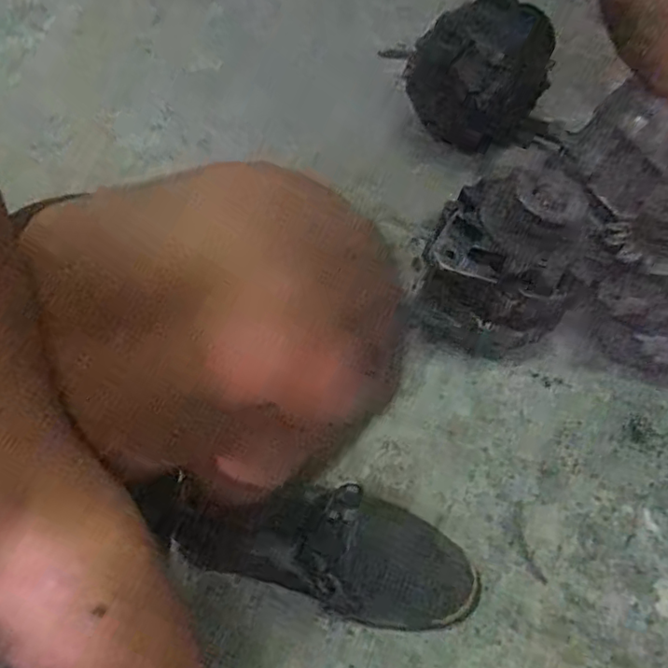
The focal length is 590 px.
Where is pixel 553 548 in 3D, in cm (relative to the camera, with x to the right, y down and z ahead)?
(22.8, 22.2, 61.0)

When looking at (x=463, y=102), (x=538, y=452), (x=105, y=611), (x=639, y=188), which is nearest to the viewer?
(x=105, y=611)

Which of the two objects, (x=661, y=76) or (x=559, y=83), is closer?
(x=661, y=76)

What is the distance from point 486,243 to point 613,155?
250 mm

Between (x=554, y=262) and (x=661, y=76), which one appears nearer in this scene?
(x=554, y=262)

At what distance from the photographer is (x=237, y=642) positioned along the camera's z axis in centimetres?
55.4

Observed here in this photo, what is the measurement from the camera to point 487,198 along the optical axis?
645 millimetres

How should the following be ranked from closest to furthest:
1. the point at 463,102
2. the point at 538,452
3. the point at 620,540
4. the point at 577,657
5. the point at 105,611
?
the point at 105,611 < the point at 577,657 < the point at 620,540 < the point at 538,452 < the point at 463,102

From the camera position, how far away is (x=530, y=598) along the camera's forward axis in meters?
0.580

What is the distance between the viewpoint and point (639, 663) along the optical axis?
54.2cm

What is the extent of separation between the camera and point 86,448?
0.253m

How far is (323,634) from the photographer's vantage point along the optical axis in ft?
1.856

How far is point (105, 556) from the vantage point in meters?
0.251

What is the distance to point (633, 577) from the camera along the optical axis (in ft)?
1.926

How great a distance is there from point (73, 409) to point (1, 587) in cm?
8.0

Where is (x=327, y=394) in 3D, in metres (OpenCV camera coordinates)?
(-0.002, 0.022, 0.217)

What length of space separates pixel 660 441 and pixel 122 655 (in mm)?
630

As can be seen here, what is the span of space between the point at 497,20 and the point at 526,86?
145 mm

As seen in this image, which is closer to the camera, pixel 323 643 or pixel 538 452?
pixel 323 643

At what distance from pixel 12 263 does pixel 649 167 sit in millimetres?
741

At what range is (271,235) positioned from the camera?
200mm

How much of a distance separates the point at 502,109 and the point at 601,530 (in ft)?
2.247

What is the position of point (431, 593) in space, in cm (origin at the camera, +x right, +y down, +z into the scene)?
(8.9, 23.8, 53.9)
